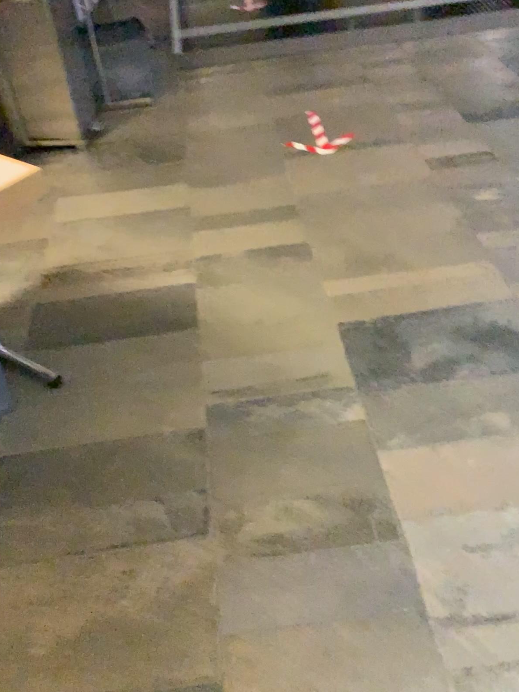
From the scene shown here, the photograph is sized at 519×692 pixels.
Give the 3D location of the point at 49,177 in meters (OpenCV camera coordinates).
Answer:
(-1.02, -0.81, 3.34)

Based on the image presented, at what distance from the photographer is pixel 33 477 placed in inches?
75.3

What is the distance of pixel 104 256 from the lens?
9.06 ft

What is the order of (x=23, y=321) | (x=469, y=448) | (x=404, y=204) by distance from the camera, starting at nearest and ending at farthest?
1. (x=469, y=448)
2. (x=23, y=321)
3. (x=404, y=204)

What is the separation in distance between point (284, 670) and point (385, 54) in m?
3.96

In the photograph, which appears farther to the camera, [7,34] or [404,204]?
[7,34]

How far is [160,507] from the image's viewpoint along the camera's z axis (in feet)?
5.89

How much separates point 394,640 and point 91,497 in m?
0.85

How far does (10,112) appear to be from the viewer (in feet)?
11.6

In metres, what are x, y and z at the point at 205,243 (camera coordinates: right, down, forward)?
(-0.21, -0.41, 2.77)

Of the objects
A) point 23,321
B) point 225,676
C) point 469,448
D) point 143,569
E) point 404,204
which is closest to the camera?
point 225,676

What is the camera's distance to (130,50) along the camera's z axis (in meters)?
4.01

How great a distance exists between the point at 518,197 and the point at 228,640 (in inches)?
86.0

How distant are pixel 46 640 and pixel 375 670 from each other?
722 mm

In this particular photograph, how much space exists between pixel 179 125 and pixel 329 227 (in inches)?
54.5

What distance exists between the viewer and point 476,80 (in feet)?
12.9

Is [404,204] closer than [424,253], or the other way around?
[424,253]

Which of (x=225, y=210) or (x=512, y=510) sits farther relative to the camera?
(x=225, y=210)

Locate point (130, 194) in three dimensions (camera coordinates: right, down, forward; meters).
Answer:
(-0.59, -0.69, 3.16)

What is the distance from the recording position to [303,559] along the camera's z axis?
5.38 ft

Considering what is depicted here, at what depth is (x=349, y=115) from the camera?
142 inches

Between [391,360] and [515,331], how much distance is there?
424 millimetres

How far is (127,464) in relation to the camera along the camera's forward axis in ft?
6.30
